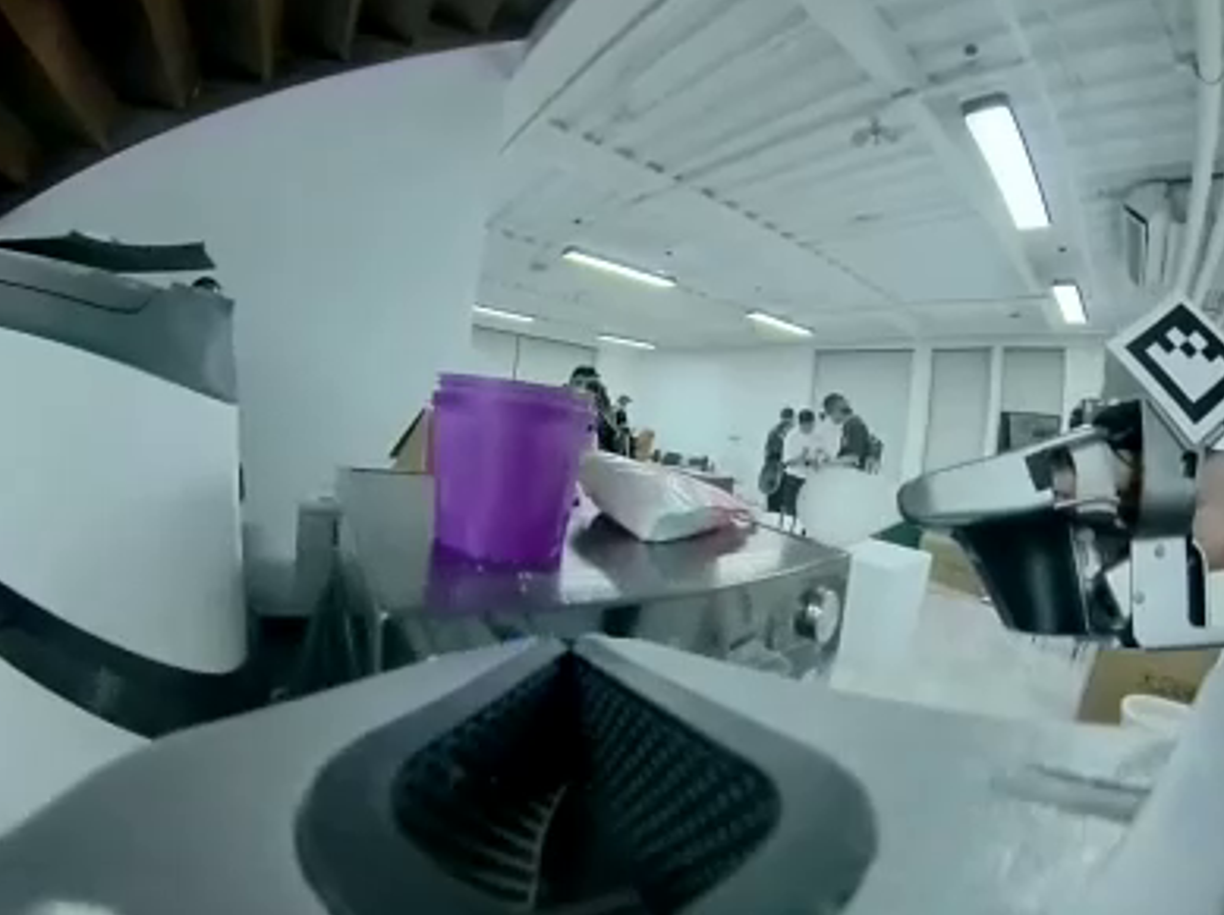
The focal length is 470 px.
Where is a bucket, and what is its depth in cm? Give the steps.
Pixel: (508, 441)
Edges: (437, 464), (574, 481)
Size in the image = √((574 − 437)² + (481 − 464)²) = 138 px
True size ≈ 13.1 cm
Depth = focal length × true size / size in the image = 470 × 13.1 / 138 = 44.6 cm
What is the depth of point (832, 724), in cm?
6.4
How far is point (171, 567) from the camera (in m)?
0.342
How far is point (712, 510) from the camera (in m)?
0.588
